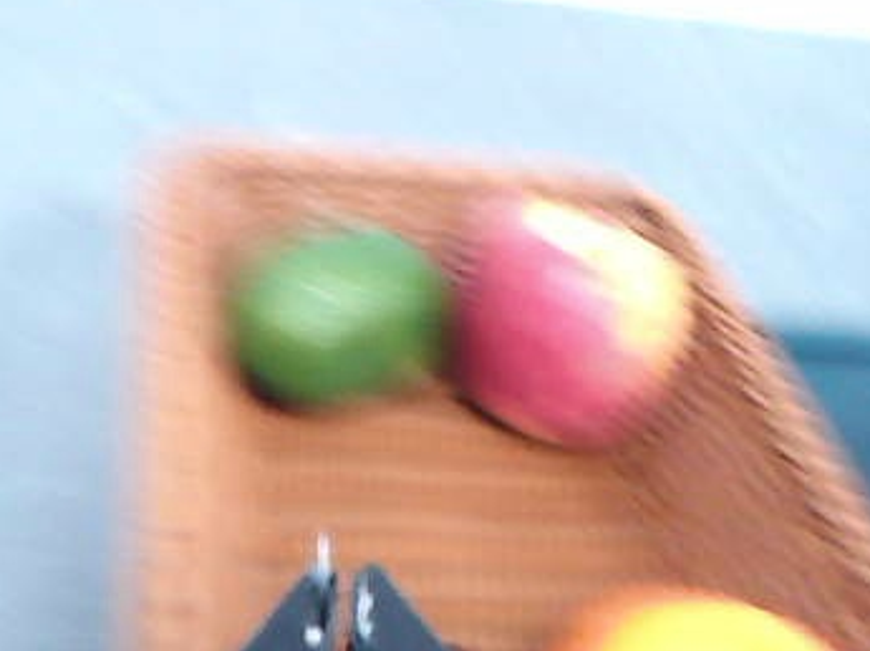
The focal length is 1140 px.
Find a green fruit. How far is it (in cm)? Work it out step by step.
Location: (334, 314)
Edge pixels: (231, 330), (446, 300)
Size in pixels = √((446 − 231)² + (330 − 300)²) = 217 px
Physical size ≈ 7.1 cm
Depth = focal length × physical size ÷ size in pixels = 1140 × 7.1 ÷ 217 = 37.3 cm
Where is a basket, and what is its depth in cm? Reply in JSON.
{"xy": [447, 510], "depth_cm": 36.0}
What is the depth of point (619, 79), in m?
0.67
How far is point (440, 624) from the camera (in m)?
0.33
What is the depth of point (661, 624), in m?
0.27
